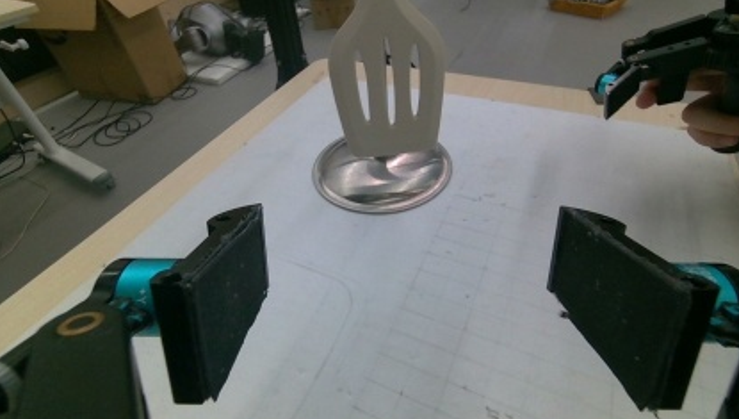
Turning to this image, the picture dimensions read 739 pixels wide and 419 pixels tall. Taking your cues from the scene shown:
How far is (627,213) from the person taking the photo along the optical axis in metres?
0.344

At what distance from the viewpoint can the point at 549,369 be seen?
0.250 m

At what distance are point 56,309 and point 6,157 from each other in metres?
1.913

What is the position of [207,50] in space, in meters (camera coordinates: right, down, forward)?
(-0.917, -0.898, 2.183)

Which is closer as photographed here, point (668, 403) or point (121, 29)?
point (668, 403)

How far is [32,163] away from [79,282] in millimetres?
1790

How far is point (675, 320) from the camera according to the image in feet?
0.201

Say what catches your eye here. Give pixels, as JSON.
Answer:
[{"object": "hanging spatula", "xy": [387, 72]}]

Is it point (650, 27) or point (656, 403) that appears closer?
point (656, 403)

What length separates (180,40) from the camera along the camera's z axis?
2.126 metres

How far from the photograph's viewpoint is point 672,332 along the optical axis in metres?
0.062

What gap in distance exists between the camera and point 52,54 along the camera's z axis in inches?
77.98

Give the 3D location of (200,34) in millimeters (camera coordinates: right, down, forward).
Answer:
(-926, -956, 2110)

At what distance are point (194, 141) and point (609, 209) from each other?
1.670 meters

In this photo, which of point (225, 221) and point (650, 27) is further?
point (650, 27)

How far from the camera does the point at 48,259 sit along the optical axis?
1.233 meters

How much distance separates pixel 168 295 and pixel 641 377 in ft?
0.276

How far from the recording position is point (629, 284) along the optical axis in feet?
0.238
